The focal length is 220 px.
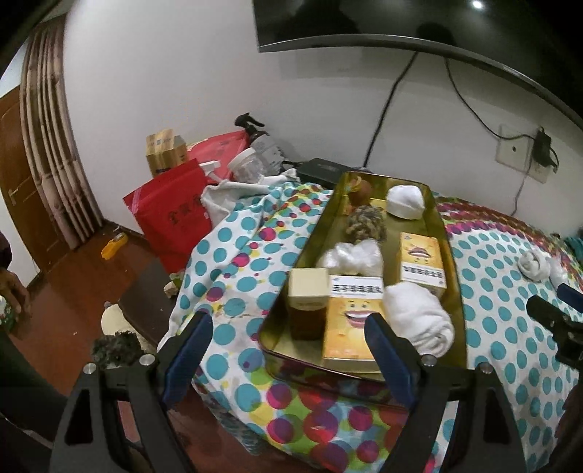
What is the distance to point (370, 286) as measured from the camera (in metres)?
0.19

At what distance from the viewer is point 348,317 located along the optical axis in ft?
0.56

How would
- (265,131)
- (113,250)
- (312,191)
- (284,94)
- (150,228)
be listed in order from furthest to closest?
(113,250) > (265,131) > (284,94) > (312,191) > (150,228)

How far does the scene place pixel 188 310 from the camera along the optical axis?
32.6 centimetres

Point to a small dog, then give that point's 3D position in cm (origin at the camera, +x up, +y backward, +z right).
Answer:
(117, 346), at (-21.2, -35.8, -38.0)

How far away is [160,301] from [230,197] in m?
0.27

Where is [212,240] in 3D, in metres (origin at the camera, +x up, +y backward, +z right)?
(0.017, -0.341, -0.118)

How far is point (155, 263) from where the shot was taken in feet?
1.72

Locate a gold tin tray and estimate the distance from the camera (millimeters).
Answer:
[392, 236], 300 millimeters

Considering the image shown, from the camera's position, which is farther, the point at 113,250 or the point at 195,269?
the point at 113,250

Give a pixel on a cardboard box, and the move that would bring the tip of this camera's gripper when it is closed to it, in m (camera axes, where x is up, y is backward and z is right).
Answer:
[164,153], offset (0.237, -0.250, -0.254)

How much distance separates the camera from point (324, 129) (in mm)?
458

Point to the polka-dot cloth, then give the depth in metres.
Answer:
(248, 255), 0.295 metres

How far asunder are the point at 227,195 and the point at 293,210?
0.14m

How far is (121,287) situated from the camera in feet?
3.59

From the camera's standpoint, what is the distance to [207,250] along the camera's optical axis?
337mm

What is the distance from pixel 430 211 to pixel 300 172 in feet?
0.89

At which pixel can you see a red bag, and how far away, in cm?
(171, 215), 32.8 cm

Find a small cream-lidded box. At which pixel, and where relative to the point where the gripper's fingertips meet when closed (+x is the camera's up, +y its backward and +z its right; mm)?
[308,287], offset (9, -26, 15)

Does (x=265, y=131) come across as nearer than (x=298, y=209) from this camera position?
No

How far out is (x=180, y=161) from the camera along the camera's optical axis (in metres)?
0.40

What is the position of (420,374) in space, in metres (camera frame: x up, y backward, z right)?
(-0.045, -0.062, 0.049)

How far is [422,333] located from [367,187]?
231 mm
